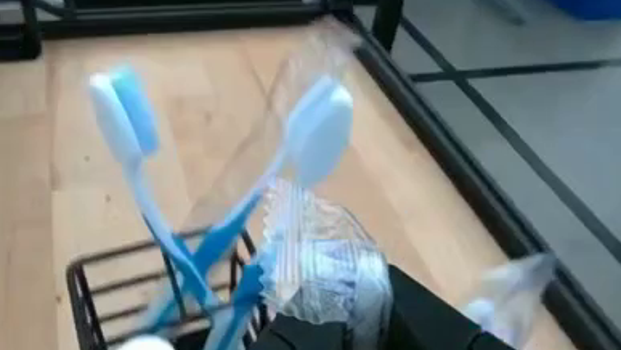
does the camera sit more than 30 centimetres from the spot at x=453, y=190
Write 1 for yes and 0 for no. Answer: 1
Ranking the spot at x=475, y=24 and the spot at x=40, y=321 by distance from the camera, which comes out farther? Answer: the spot at x=475, y=24
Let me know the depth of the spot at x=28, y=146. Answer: 38.6 centimetres
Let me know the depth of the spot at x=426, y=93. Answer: 206.1 centimetres
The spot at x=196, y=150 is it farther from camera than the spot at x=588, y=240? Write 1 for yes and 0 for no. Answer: 0
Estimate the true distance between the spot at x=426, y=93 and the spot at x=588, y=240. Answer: 80.9 centimetres
